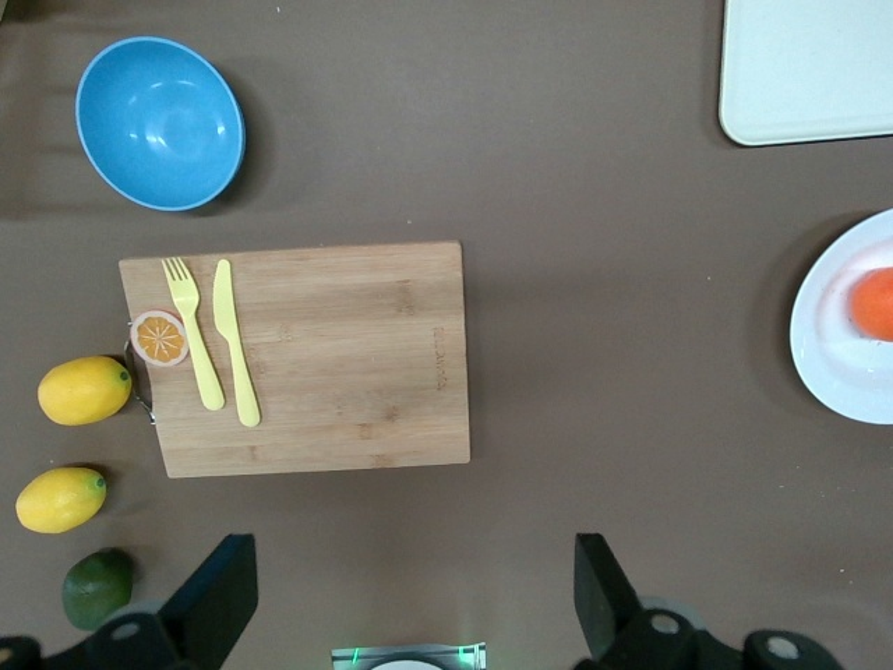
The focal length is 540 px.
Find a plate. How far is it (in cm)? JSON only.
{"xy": [836, 356], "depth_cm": 56.7}
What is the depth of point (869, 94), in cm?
49.7
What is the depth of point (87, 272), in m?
0.528
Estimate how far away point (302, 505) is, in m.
0.609
